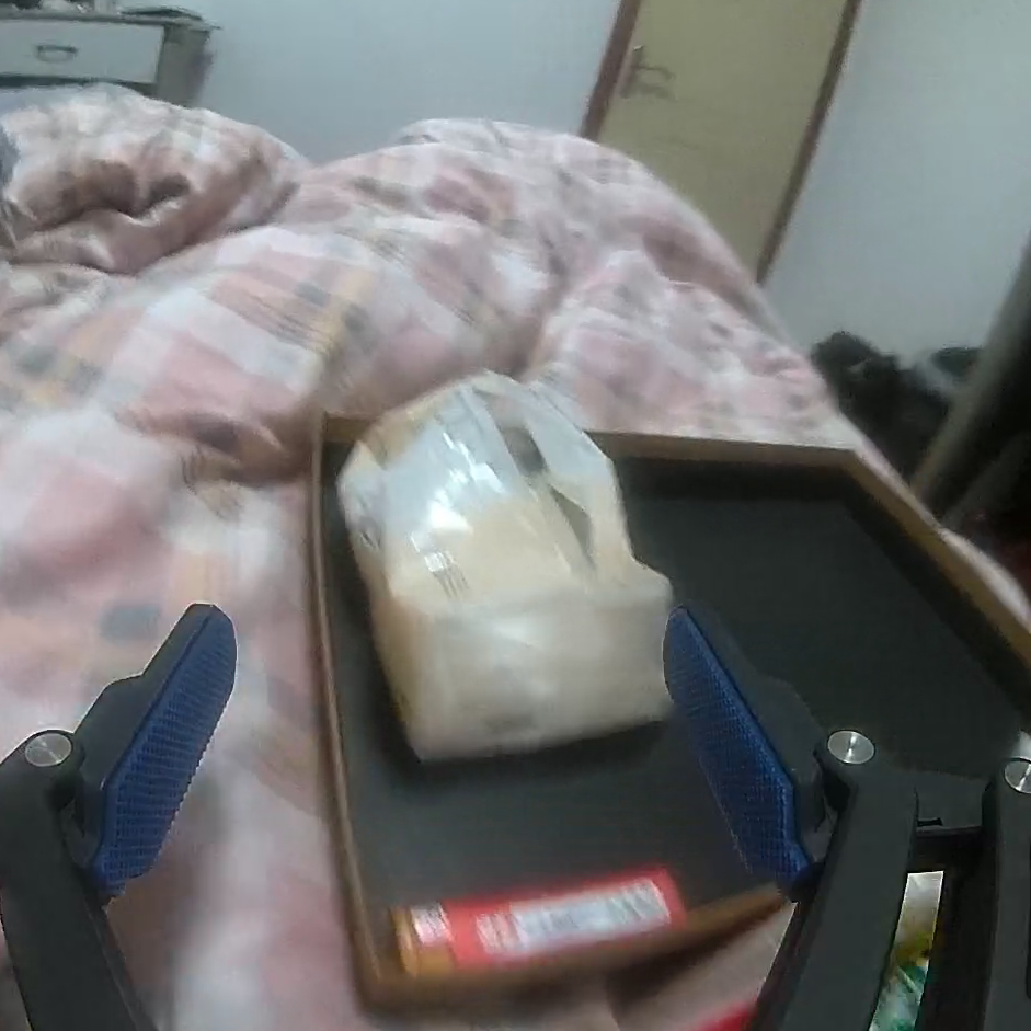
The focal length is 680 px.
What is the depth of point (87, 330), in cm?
23.5
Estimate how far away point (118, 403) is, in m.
0.207
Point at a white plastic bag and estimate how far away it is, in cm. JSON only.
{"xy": [517, 608], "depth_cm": 17.0}
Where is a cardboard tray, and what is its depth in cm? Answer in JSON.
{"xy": [839, 588], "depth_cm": 29.6}
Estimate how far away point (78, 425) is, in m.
0.184
